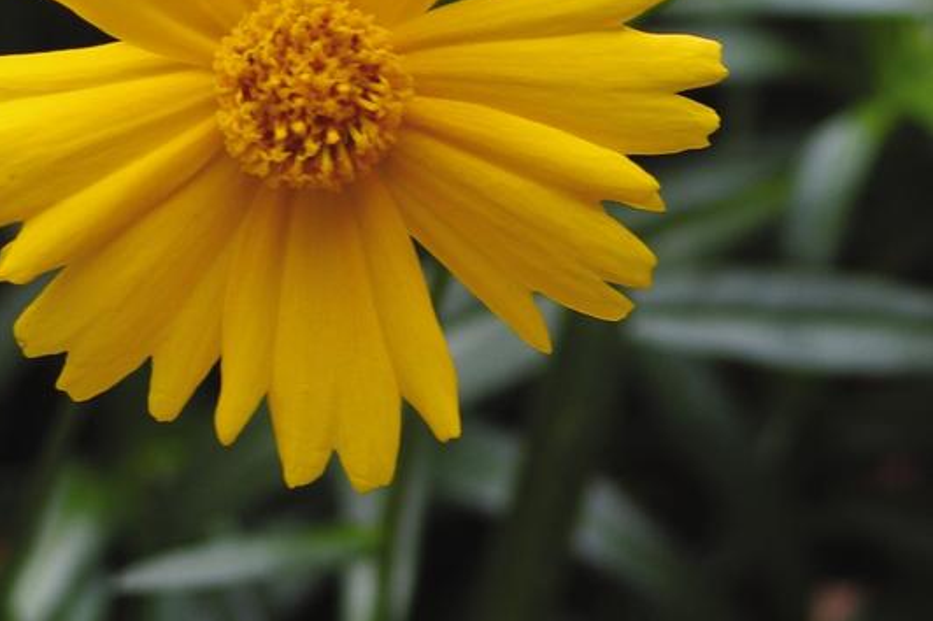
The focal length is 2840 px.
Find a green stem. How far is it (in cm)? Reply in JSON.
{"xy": [509, 611], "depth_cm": 24.0}
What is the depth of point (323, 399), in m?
0.181
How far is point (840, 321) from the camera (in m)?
0.257
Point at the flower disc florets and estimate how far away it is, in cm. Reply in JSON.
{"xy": [309, 92], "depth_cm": 18.3}
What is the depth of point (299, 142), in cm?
18.5
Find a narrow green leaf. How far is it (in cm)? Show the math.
Pixel: (246, 560)
Endpoints: (114, 581), (374, 539)
Size in pixels = sqrt((374 - 114)^2 + (581 - 539)^2) = 263 px
True size: about 2.2 cm
Depth = focal length * true size / size in pixels = 2840 * 2.2 / 263 = 23.8 cm
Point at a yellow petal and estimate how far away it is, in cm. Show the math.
Pixel: (583, 83)
Endpoints: (407, 65), (716, 114)
Size in pixels = sqrt((716 - 407)^2 + (114 - 65)^2) = 313 px
True size: about 2.0 cm
Depth = focal length * true size / size in pixels = 2840 * 2.0 / 313 = 18.1 cm
